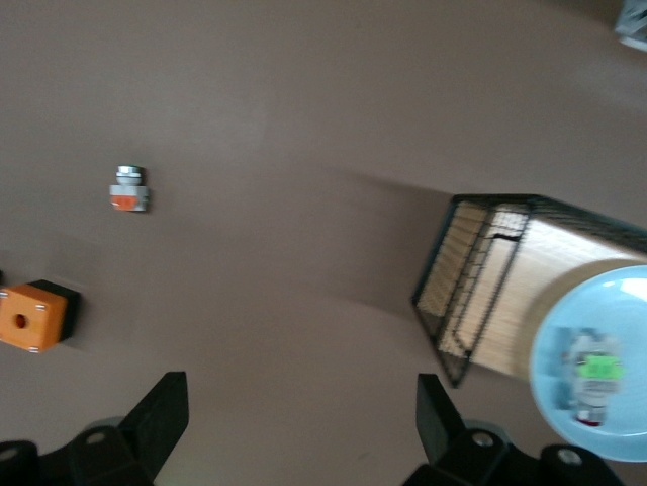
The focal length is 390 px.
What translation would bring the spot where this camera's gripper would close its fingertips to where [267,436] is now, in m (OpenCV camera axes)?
(-0.080, 0.225, 0.428)

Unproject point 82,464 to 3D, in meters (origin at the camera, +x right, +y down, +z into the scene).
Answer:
(-0.059, 0.052, 0.094)

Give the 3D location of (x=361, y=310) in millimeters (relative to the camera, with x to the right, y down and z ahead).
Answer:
(49, 88, 551)

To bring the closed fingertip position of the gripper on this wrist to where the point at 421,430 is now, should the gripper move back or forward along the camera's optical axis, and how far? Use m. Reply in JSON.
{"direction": "back", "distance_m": 0.019}

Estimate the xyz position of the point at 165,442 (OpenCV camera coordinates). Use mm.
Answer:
(-54, 66, 131)

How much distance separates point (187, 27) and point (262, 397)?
1.743 feet

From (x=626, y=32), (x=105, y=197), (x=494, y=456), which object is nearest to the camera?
(x=494, y=456)

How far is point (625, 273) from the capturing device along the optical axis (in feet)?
1.15

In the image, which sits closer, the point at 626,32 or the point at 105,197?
the point at 626,32

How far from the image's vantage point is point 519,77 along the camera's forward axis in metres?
0.49

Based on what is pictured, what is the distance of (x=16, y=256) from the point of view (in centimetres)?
59.8

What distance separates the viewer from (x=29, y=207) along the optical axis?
1.917 feet

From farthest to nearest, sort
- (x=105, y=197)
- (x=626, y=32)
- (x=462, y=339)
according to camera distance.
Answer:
(x=105, y=197)
(x=626, y=32)
(x=462, y=339)

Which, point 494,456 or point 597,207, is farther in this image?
point 597,207

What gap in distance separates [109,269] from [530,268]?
56.1cm

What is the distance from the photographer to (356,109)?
51.5 centimetres

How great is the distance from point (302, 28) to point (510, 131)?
0.30 metres

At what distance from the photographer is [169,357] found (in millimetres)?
593

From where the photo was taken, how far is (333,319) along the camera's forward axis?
0.56 m

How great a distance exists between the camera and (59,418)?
24.78 inches

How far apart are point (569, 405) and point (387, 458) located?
29.3 centimetres

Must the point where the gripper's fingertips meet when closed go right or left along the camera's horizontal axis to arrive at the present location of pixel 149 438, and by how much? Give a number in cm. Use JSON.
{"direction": "left", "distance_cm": 4.4}

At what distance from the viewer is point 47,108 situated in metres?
0.56

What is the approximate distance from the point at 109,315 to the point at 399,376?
444 mm

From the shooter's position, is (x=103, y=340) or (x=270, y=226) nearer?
(x=270, y=226)

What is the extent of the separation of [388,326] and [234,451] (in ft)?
1.02

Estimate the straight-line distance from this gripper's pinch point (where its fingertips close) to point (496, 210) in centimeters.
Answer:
27.9
